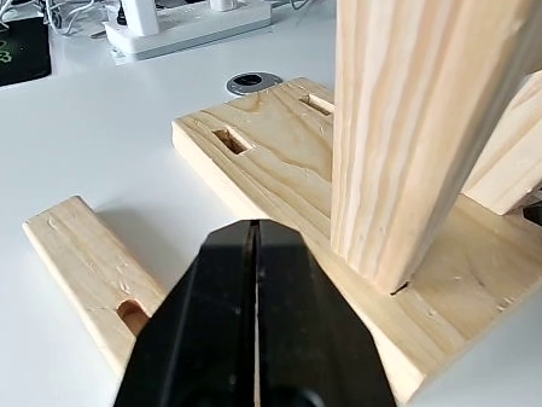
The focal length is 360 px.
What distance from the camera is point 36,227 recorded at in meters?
0.203

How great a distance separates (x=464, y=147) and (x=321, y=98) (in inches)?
8.48

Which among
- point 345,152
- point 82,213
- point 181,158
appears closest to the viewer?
point 345,152

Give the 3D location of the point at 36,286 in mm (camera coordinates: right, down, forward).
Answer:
(-129, 46, 195)

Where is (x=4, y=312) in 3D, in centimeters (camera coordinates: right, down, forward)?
(-13.9, 5.6, 18.3)

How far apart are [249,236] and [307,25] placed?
0.509 m

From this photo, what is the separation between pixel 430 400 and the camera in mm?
156

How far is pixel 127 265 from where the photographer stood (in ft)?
0.601

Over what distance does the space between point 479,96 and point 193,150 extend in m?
0.203

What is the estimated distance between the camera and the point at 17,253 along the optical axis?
0.213m

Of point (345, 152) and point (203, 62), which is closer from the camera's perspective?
point (345, 152)

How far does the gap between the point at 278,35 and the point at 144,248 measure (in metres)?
0.386

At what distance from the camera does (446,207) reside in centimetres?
12.0

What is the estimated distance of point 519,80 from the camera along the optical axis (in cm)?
9.0

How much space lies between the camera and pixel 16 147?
11.74 inches

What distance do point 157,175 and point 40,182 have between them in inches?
3.40

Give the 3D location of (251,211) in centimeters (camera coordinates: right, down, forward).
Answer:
(-1.2, 0.5, 21.5)

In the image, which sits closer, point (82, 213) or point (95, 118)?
point (82, 213)

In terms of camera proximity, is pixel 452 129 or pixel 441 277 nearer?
pixel 452 129

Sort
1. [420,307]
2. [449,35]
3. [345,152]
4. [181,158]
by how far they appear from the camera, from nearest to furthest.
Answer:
1. [449,35]
2. [345,152]
3. [420,307]
4. [181,158]

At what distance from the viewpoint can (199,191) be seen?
25.5 cm

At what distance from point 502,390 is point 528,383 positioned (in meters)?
0.012

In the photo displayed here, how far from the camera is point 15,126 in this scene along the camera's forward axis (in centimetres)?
32.5
